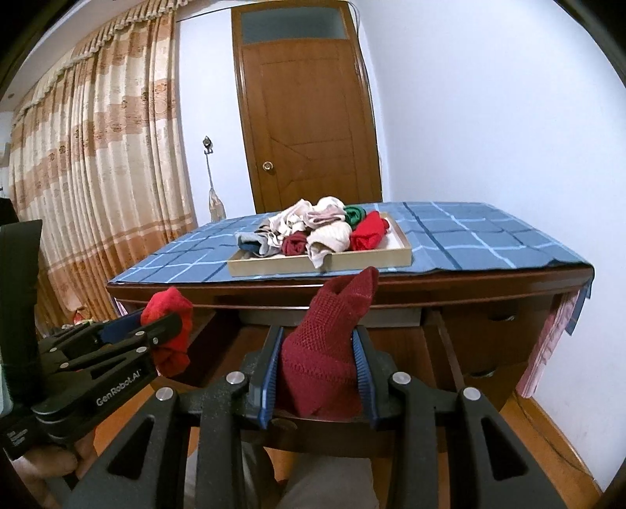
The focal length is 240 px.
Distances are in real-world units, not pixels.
Find the distance between point (298, 157) and point (344, 197).
It's about 0.42 meters.
How do point (422, 145) and point (298, 157) compare, which is closer to the camera?
Should be point (422, 145).
Compute the depth of point (201, 77) in camera coordinates.
The camera is 1.11 meters from point (201, 77).
